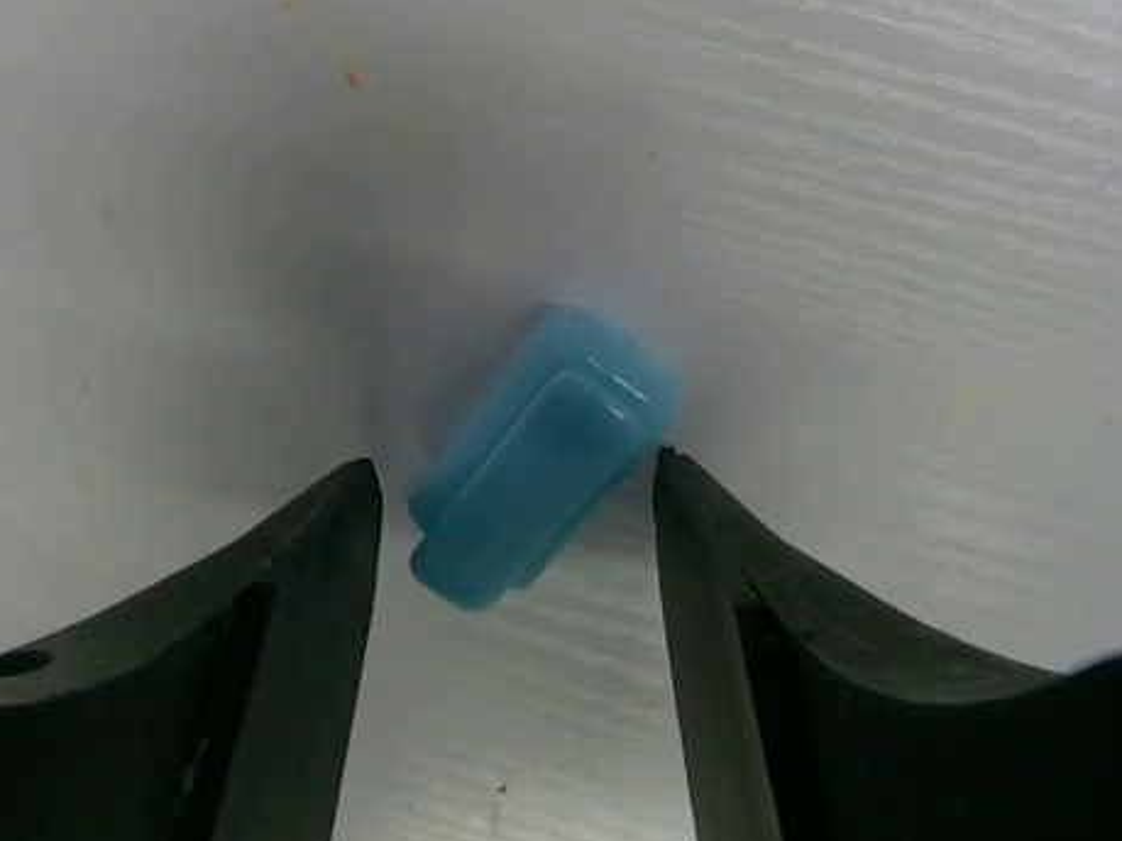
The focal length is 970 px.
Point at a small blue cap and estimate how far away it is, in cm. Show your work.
Location: (541, 453)
Edges: (431, 591), (632, 339)
Apparent size = √((632 - 431)² + (591 - 339)²) = 322 px
Real size ≈ 5.0 cm
Distance from the camera = focal length · real size / apparent size = 970 · 5.0 / 322 = 15.1 cm
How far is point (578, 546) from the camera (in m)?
0.154
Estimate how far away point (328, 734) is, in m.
0.110
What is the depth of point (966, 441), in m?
0.143
